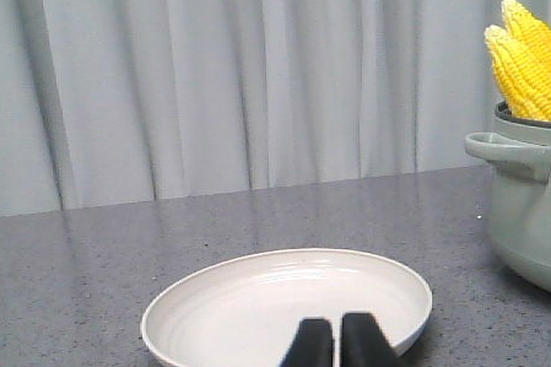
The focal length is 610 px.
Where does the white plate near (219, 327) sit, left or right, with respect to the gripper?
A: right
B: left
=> B: left
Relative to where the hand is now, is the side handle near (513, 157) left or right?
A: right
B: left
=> A: right
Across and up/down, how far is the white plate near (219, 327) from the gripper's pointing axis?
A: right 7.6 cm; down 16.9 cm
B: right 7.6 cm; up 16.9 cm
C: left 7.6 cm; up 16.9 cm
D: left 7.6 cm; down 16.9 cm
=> D: left 7.6 cm; down 16.9 cm
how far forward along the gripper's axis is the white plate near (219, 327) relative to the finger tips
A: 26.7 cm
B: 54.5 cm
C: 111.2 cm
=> A: 26.7 cm
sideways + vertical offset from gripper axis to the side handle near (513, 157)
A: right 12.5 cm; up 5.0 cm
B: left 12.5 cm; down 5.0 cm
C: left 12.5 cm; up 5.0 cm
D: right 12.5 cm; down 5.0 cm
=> D: right 12.5 cm; down 5.0 cm
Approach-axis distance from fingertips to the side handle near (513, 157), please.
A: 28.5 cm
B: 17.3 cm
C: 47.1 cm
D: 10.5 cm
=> A: 28.5 cm
